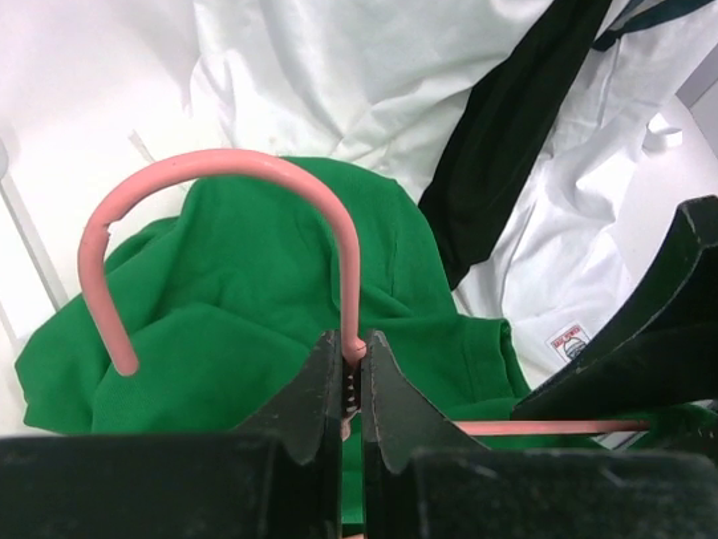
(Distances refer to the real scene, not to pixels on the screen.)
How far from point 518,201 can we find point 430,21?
18.2 centimetres

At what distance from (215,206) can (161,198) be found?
6.7 centimetres

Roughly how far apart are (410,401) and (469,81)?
0.32m

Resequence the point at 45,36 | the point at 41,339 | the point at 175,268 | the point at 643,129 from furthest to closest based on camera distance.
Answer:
1. the point at 45,36
2. the point at 643,129
3. the point at 175,268
4. the point at 41,339

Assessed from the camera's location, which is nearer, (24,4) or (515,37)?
(515,37)

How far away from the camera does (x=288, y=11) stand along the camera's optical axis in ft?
1.26

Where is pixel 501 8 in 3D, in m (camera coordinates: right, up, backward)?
(0.084, 0.154, -0.308)

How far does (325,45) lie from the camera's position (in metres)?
0.40

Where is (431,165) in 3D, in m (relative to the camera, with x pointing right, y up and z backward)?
(0.060, 0.085, -0.429)

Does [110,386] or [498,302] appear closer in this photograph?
[110,386]

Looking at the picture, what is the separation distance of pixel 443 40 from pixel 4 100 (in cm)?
37.2

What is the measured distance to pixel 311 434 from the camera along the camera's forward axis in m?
0.08

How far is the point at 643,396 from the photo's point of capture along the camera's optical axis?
0.20m

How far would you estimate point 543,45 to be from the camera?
33.3 cm

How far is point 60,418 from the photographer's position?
323mm

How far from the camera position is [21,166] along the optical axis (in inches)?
16.37

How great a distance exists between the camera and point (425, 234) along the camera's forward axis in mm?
398

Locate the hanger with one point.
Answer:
(235, 162)
